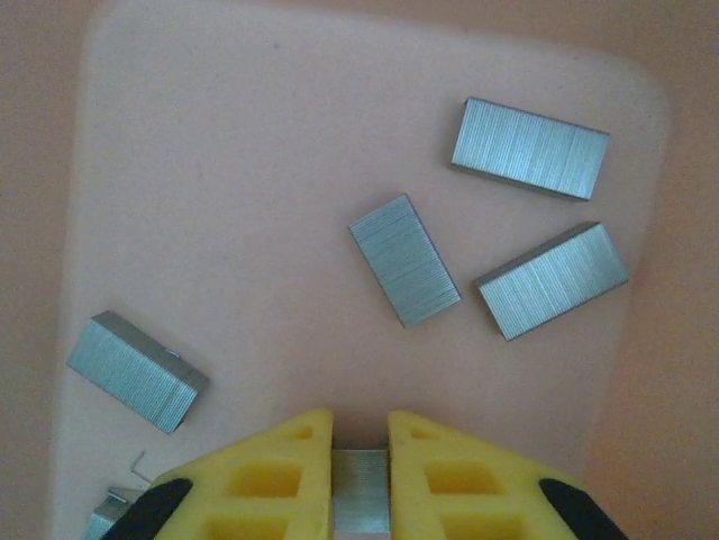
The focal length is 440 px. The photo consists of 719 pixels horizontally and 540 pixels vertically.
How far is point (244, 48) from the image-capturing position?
0.085 m

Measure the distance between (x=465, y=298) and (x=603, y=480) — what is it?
0.048m

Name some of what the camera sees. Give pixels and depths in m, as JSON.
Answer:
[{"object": "salmon-pink tray", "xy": [226, 169], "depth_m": 0.088}]

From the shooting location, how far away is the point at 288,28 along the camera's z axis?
8.4cm

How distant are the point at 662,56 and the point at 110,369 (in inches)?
4.85

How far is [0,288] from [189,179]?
0.050 metres

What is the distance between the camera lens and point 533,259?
81mm

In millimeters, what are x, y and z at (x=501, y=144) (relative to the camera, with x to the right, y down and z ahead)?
(25, -22, 78)

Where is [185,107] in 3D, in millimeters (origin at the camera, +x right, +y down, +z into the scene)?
(-35, -32, 87)

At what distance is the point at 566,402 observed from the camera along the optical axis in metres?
0.090

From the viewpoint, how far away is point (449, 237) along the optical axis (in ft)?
0.287

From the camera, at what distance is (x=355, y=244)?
89 millimetres

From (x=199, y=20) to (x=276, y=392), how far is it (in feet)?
0.250

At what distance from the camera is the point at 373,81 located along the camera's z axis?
0.274 ft

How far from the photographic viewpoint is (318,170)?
87 mm
